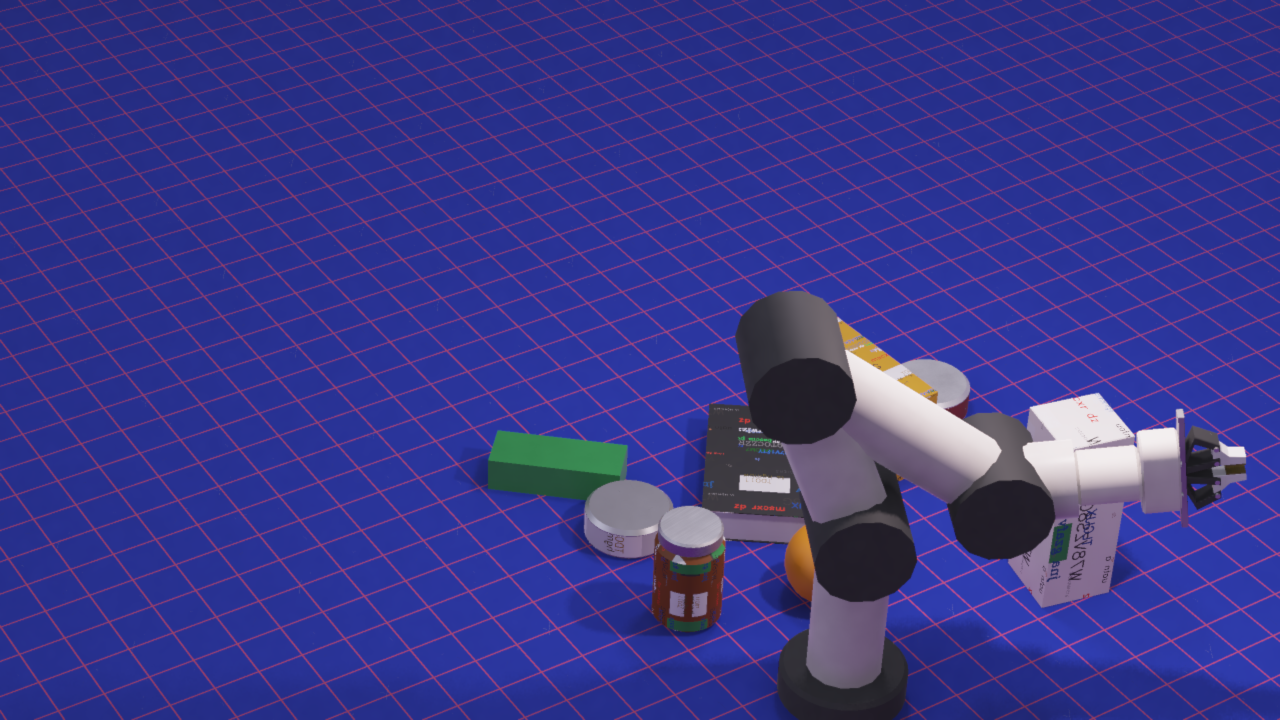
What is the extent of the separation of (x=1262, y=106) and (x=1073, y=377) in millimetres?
650

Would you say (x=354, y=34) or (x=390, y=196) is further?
(x=354, y=34)

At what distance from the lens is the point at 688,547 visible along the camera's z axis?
2529mm

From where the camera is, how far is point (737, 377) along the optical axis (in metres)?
2.922

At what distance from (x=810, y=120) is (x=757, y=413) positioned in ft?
3.701

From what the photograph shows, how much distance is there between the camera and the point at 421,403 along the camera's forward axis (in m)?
2.867

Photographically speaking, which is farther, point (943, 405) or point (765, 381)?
point (943, 405)

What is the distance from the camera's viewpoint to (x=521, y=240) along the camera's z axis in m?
3.121

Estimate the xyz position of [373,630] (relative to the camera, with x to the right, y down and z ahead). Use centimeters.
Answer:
(-24.5, 24.8, 258.0)

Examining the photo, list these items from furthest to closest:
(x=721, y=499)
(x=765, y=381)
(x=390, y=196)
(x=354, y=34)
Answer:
(x=354, y=34) > (x=390, y=196) > (x=721, y=499) > (x=765, y=381)

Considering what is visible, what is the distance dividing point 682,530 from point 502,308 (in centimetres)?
54.3

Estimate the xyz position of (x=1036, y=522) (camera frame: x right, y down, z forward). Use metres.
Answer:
(0.340, 0.139, 2.408)

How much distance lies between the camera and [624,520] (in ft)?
8.751

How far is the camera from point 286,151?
3258mm

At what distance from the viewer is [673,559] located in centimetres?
254.1

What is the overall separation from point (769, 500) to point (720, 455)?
3.26 inches

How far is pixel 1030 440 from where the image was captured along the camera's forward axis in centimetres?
245.5

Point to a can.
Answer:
(625, 518)
